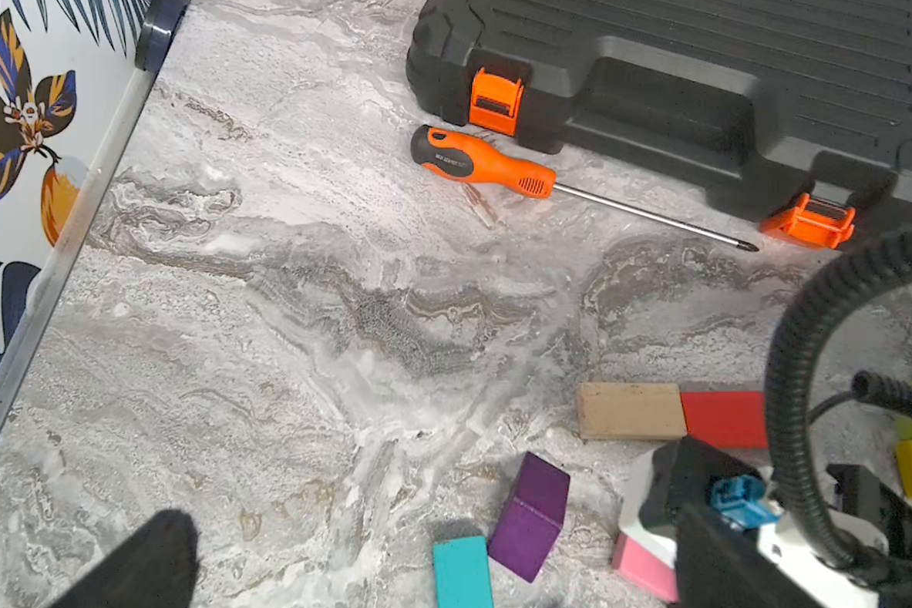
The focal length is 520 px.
The straight-line distance between the teal brick @ 459,559 and the purple block @ 532,521 is 0.044m.
The purple block is approximately 0.031m in width.
